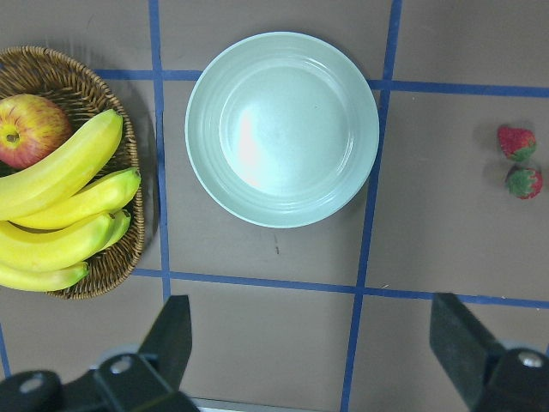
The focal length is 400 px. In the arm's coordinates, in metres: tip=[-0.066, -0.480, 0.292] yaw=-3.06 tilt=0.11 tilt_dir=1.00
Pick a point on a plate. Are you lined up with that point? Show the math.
Plate: pixel (283, 120)
Going straight down, the gripper lands at: (315, 164)
Gap right in the picture ≈ -0.033 m
Gap up in the picture ≈ 0.047 m
Picture right, in the arm's axes = (cos(yaw), sin(yaw)) = (cos(-3.06), sin(-3.06)) = (-0.997, -0.082)
Picture up, in the arm's axes = (-sin(yaw), cos(yaw)) = (0.082, -0.997)
Move = gap right × picture right + gap up × picture up = -0.033 × (-0.997, -0.082) + 0.047 × (0.082, -0.997) = (0.037, -0.044) m
Target = tip + move = (-0.066, -0.480) + (0.037, -0.044) = (-0.029, -0.524) m
Distance to move = √(0.037² + (-0.044)²) = 0.057 m
Lined up (within 0.02 m)? 0.057 ≥ 0.02, so no
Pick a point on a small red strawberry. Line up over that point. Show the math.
Small red strawberry: pixel (517, 142)
Going straight down, the gripper lands at: (315, 164)
Gap right in the picture ≈ 0.196 m
Gap up in the picture ≈ 0.025 m
Picture right, in the arm's axes = (cos(yaw), sin(yaw)) = (cos(-3.06), sin(-3.06)) = (-0.997, -0.082)
Picture up, in the arm's axes = (-sin(yaw), cos(yaw)) = (0.082, -0.997)
Move = gap right × picture right + gap up × picture up = 0.196 × (-0.997, -0.082) + 0.025 × (0.082, -0.997) = (-0.193, -0.041) m
Target = tip + move = (-0.066, -0.480) + (-0.193, -0.041) = (-0.259, -0.521) m
Distance to move = √((-0.193)² + (-0.041)²) = 0.197 m
Lined up already (within 0.02 m)? 0.197 ≥ 0.02, so no
